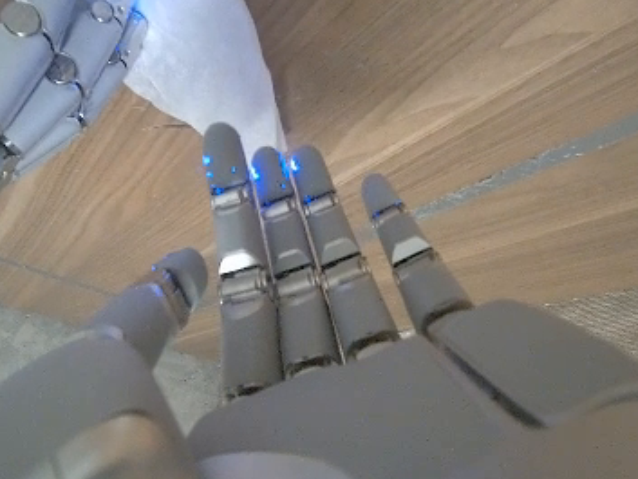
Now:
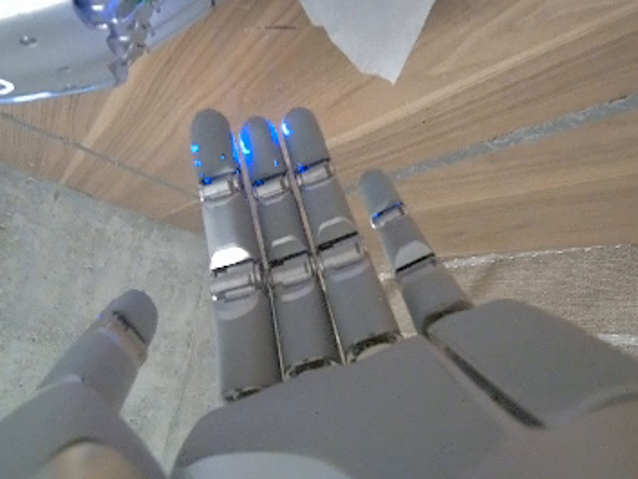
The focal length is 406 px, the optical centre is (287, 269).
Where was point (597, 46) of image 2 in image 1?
[457, 135]
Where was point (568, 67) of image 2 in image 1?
[438, 153]
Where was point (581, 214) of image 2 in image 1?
[482, 283]
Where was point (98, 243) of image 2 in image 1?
[5, 355]
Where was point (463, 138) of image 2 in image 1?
[365, 220]
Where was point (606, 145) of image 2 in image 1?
[486, 219]
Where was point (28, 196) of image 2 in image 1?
out of view
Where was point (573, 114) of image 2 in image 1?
[453, 194]
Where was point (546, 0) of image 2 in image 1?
[407, 98]
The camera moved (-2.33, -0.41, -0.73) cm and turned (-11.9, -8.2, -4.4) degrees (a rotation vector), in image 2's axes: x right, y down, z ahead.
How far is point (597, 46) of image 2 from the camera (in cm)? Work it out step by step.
In image 1: (457, 135)
Lens distortion: small, but non-square pixels can throw off triangulation
Depth ≈ 23.0 cm
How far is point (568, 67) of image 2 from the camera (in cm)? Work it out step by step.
In image 1: (438, 153)
Lens distortion: small, but non-square pixels can throw off triangulation
Depth ≈ 24.9 cm
